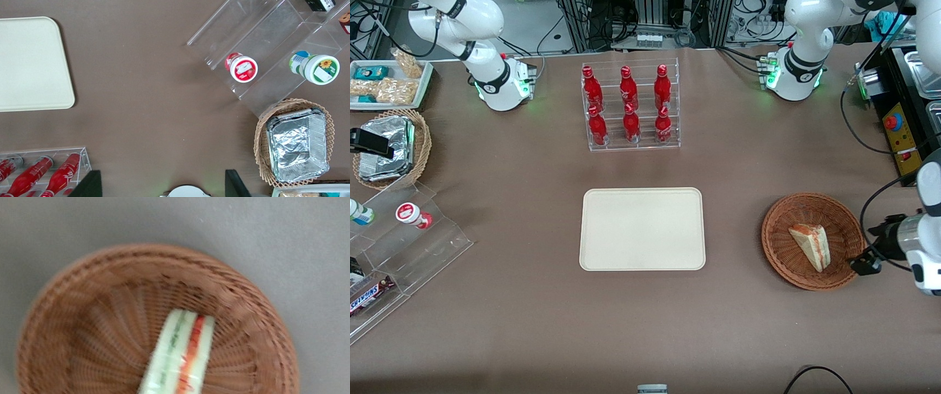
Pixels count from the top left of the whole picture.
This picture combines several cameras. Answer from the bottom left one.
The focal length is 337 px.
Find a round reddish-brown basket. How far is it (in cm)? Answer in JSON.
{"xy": [46, 324], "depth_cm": 34.1}
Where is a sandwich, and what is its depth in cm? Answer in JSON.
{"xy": [174, 389], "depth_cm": 30.5}
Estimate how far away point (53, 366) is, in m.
0.377
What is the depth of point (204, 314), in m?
0.364
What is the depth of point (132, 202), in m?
0.347
